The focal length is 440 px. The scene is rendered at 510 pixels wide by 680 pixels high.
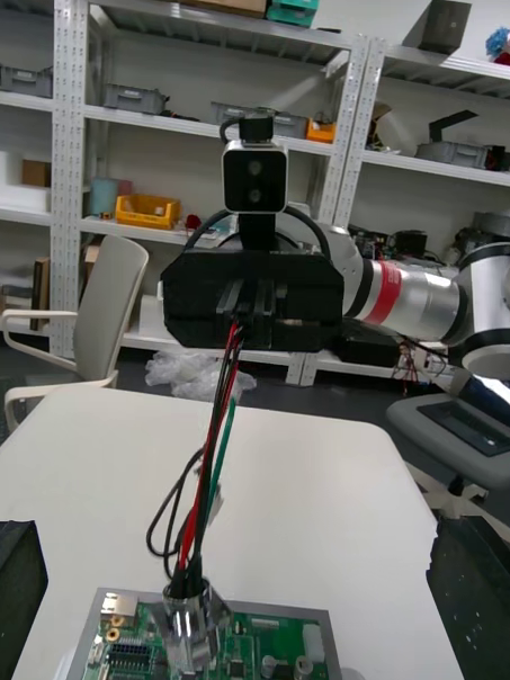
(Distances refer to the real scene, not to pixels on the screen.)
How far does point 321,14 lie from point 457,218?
1.574 metres

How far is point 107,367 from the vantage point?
1.121 meters

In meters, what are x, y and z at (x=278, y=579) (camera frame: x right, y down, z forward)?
(0.031, 0.318, 0.588)

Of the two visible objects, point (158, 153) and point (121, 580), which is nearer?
point (121, 580)

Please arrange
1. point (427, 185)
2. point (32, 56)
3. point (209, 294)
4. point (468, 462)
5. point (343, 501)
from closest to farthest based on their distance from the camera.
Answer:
1. point (209, 294)
2. point (343, 501)
3. point (468, 462)
4. point (32, 56)
5. point (427, 185)

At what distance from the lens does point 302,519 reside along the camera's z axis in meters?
0.687

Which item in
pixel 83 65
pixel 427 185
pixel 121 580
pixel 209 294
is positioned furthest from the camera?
pixel 427 185

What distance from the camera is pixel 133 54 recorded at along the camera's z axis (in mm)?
2630

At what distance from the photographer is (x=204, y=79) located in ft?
8.858

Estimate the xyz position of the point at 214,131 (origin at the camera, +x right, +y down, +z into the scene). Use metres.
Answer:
(-0.214, -1.107, 2.310)

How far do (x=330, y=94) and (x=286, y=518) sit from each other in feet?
8.949

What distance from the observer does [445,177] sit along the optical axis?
9.733 feet

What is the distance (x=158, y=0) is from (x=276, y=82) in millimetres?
873

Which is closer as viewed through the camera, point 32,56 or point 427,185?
point 32,56

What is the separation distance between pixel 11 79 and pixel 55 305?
1.186m

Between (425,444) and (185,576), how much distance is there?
1.493m

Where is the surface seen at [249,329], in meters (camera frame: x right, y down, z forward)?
(-0.003, -0.005, 0.217)

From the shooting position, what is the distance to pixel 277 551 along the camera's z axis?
62.6cm

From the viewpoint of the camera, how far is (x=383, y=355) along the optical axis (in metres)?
2.982

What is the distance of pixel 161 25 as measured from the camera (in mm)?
2423

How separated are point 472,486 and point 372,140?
6.397 ft

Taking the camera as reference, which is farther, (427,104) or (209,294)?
(427,104)

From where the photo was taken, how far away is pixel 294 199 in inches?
114.12
